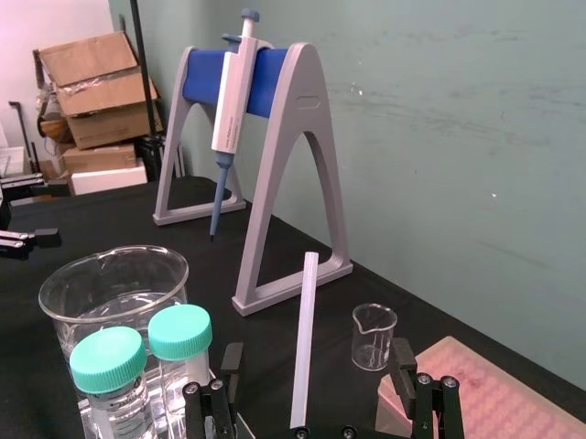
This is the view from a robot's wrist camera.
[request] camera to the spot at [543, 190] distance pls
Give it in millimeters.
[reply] Looks like 523 mm.
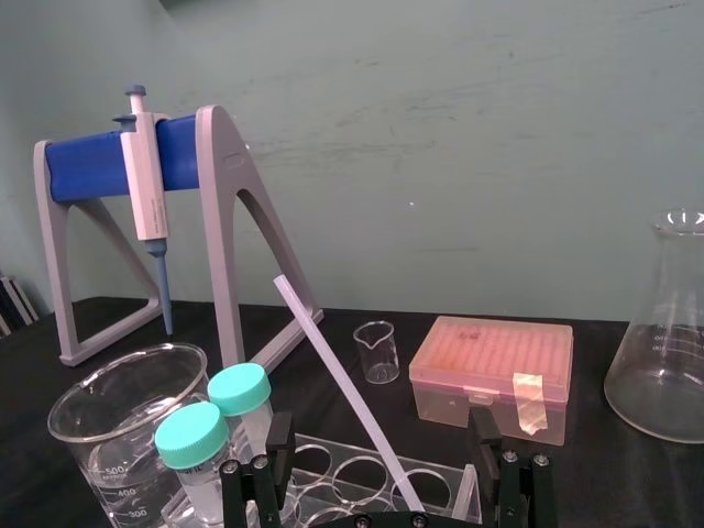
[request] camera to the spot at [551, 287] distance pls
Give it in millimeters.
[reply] Looks like 708 mm.
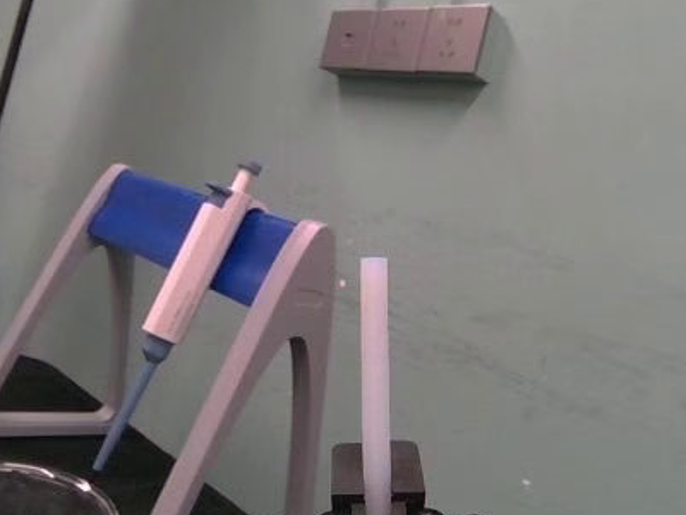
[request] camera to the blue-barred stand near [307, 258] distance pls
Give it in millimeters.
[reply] Looks like 459 mm.
